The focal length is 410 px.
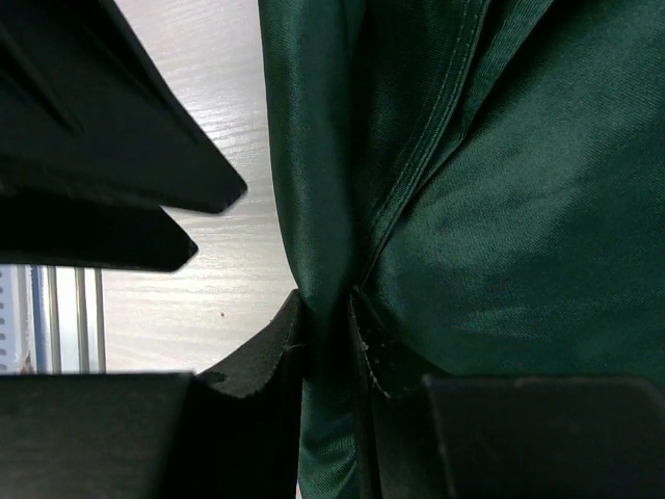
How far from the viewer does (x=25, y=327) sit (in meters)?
0.267

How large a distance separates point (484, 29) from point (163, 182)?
0.344 feet

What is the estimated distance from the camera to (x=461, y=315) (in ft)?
0.437

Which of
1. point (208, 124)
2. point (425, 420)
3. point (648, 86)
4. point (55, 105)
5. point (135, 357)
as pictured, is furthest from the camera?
point (135, 357)

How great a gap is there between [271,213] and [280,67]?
6.0 cm

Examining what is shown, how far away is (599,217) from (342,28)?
9.9 cm

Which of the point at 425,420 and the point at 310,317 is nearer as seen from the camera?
the point at 425,420

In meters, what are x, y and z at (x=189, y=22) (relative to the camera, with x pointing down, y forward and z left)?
(-0.107, 0.188, 0.066)

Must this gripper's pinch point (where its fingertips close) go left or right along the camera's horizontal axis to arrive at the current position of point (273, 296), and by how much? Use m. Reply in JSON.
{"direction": "left", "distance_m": 0.022}

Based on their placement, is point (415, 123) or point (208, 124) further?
point (208, 124)

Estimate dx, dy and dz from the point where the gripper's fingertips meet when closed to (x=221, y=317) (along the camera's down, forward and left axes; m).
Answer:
(0.010, 0.039, 0.049)

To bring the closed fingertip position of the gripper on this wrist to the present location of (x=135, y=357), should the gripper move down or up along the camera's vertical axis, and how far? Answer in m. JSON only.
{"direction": "down", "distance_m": 0.037}

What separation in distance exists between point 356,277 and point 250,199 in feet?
0.206

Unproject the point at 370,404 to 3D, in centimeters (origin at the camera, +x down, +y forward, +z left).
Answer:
(3.4, 8.8, -0.9)

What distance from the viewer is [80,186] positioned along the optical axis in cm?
8.2

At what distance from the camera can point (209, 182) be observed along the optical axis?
9.3 centimetres

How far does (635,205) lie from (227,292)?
0.508ft

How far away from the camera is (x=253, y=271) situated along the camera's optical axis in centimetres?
17.8

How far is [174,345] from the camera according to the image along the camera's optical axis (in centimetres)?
20.5

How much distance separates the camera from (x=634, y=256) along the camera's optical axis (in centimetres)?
11.2

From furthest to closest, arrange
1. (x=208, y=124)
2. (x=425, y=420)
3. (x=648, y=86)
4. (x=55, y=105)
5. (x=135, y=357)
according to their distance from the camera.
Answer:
(x=135, y=357)
(x=208, y=124)
(x=648, y=86)
(x=55, y=105)
(x=425, y=420)

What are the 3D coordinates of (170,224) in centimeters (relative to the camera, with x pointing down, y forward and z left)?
(-0.8, 12.7, 5.0)

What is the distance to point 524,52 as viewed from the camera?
12.1 centimetres

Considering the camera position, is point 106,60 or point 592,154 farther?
point 592,154

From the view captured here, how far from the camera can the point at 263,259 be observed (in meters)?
0.175

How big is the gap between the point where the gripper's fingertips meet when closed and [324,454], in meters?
0.056

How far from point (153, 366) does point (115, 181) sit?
0.161 meters
